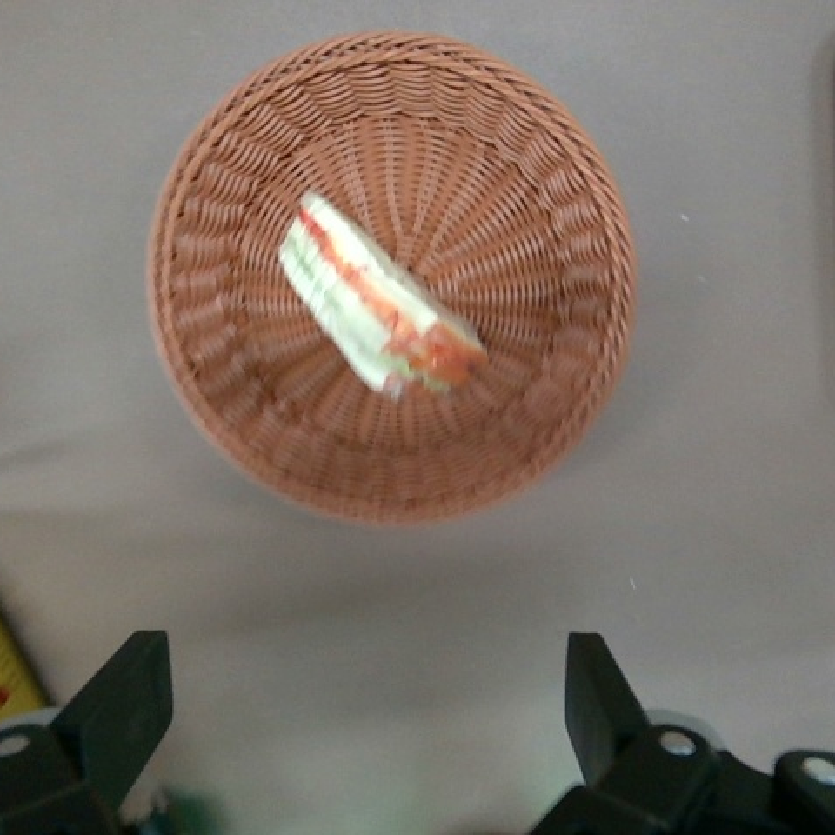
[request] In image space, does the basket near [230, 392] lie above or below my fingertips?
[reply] In the photo, the basket near [230, 392] is above the fingertips.
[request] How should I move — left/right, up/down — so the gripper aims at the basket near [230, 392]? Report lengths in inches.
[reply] About 4.5 inches to the left and 1.1 inches up.
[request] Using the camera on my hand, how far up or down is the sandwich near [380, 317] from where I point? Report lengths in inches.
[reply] Go 3.0 inches up.
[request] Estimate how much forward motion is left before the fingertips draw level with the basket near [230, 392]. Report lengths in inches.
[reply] About 11.4 inches along the axis.
